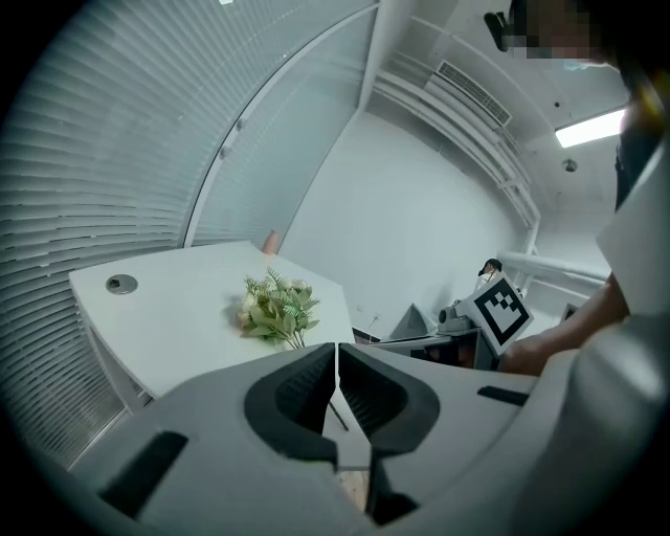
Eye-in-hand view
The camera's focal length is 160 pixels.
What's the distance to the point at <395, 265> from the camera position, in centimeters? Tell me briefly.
Roughly 179.3 cm from the viewpoint.
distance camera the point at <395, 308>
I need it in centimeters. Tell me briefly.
188.5 cm or so.
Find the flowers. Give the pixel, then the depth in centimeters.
<275, 309>, 27.5 cm
